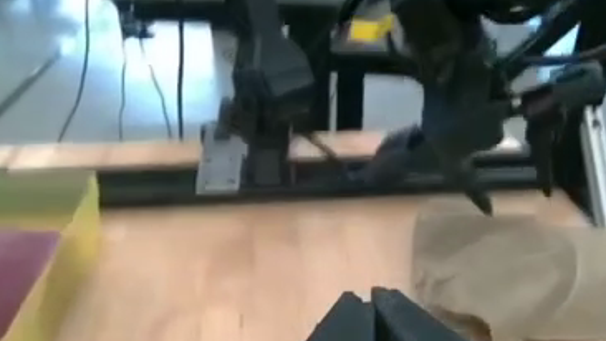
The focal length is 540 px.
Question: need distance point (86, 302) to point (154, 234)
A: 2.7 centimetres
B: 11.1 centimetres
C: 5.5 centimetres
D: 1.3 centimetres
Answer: B: 11.1 centimetres

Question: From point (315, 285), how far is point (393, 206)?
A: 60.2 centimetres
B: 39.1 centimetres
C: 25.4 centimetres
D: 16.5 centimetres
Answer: D: 16.5 centimetres

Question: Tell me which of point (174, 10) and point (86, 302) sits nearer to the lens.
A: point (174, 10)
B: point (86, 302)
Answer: B: point (86, 302)

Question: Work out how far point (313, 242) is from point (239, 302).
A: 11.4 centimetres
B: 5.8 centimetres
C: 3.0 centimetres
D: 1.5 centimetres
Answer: A: 11.4 centimetres

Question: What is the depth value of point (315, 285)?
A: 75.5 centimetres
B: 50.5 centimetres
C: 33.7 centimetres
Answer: B: 50.5 centimetres

